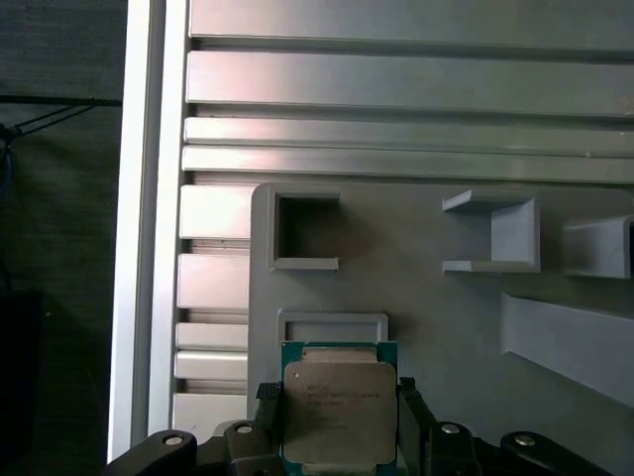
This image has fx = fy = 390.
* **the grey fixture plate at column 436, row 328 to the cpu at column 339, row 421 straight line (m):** 0.095
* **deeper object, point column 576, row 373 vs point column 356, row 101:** point column 356, row 101
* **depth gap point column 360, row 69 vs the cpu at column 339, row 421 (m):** 0.086
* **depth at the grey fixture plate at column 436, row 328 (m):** 0.218
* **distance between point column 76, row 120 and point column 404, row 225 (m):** 1.196
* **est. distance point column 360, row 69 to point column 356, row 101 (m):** 0.019
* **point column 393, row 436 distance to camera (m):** 0.145
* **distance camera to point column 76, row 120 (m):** 1.108
